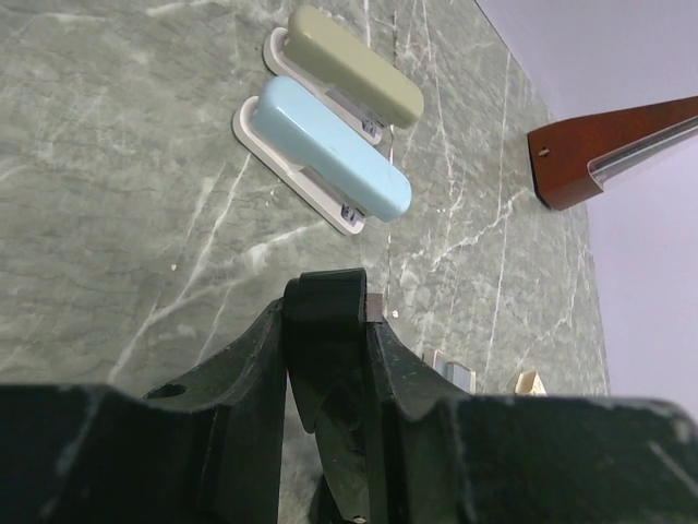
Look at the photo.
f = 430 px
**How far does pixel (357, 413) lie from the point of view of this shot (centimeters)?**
Depth: 15.1 centimeters.

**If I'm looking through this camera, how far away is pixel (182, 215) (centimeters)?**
The depth is 20.2 centimeters.

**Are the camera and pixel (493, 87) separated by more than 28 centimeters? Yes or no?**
Yes.

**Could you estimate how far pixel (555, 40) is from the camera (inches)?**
25.5 inches, roughly.

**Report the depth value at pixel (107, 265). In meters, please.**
The camera is 0.173 meters from pixel (107, 265).

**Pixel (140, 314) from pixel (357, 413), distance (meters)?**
~0.100 meters

